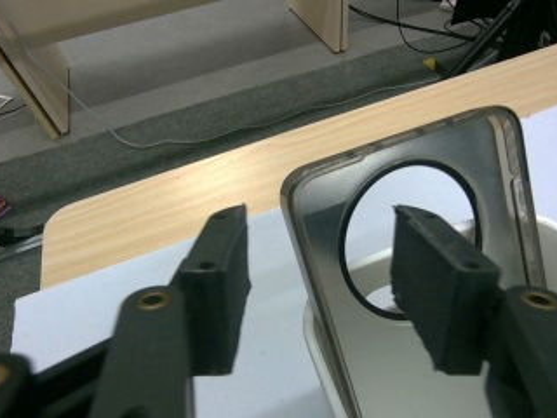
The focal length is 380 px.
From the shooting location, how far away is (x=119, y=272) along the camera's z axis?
0.826ft

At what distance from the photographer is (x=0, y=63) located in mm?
1245

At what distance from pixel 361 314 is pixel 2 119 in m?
1.962

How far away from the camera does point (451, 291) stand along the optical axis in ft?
0.228

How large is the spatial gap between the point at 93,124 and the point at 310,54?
957 mm

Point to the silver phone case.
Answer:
(408, 201)

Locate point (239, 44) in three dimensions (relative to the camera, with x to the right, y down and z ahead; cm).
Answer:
(-18.5, -78.5, 180.8)

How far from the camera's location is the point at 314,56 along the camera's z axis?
5.407ft

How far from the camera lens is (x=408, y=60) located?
5.087 feet

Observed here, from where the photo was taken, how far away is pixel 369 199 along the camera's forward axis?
26.3cm

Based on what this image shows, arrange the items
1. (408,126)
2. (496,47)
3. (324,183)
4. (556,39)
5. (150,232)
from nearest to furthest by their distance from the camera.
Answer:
(324,183)
(150,232)
(408,126)
(556,39)
(496,47)

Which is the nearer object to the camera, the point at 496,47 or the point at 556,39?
the point at 556,39

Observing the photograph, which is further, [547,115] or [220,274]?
[547,115]

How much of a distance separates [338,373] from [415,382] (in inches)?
1.19

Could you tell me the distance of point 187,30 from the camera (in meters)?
1.966

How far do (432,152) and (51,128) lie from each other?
5.428 ft

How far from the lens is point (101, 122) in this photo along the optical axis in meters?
1.528

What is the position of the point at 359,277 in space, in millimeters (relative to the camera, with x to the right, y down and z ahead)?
(27, 23, 125)
